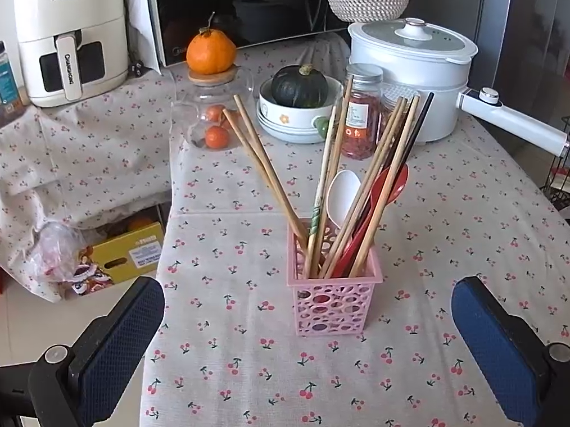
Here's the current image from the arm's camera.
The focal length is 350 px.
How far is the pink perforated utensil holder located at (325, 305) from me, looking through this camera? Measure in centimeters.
29.2 centimeters.
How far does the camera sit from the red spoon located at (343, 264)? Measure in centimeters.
30.8 centimeters.
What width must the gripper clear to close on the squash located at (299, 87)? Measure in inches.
3.8 inches.
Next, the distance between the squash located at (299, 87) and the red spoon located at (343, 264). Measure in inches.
13.8 inches.
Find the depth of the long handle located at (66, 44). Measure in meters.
0.435 meters.
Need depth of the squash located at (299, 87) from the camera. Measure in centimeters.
56.5 centimeters.
